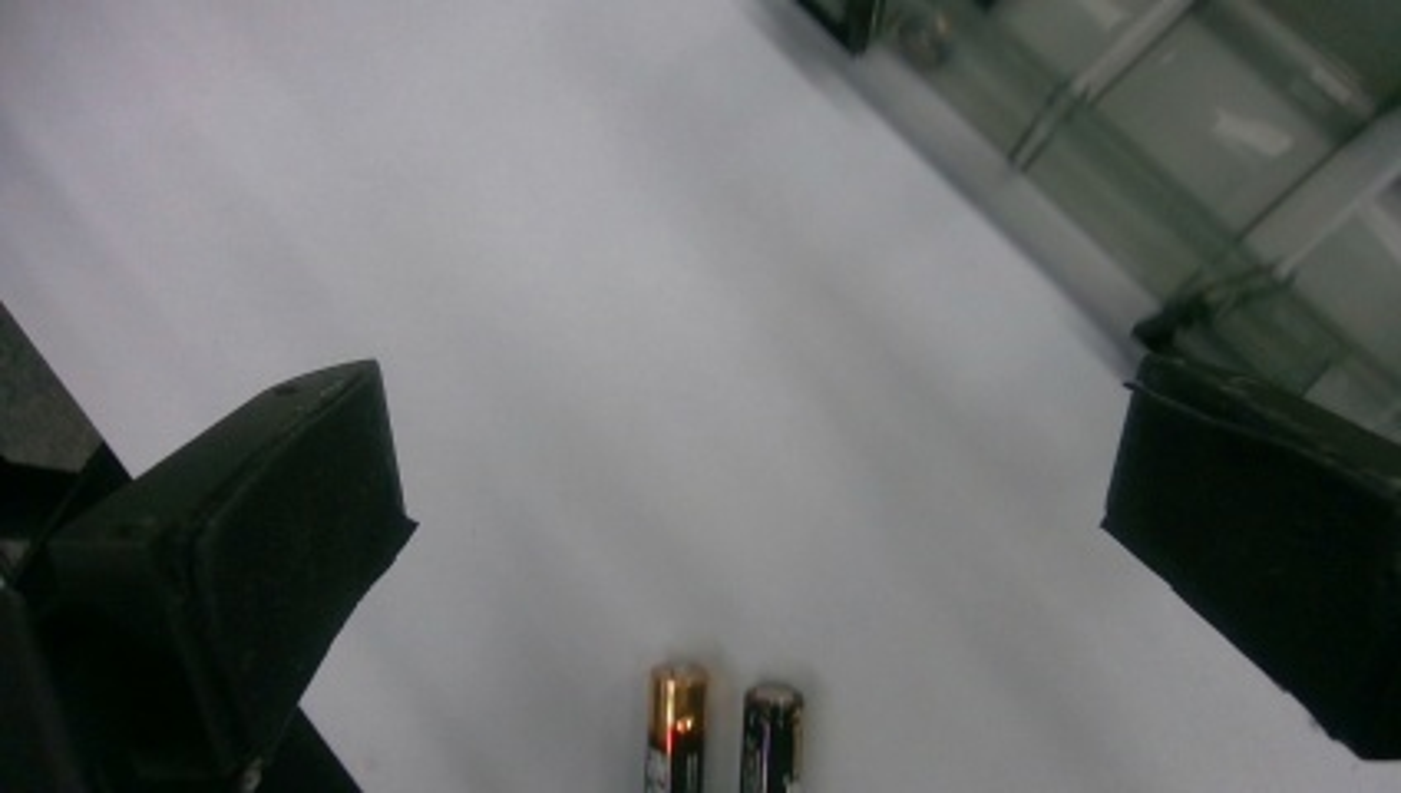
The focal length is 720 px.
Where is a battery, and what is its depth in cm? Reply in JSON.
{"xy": [679, 679], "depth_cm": 16.6}
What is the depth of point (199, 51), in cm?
20.6
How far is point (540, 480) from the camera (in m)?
0.185
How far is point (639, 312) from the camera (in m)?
0.183
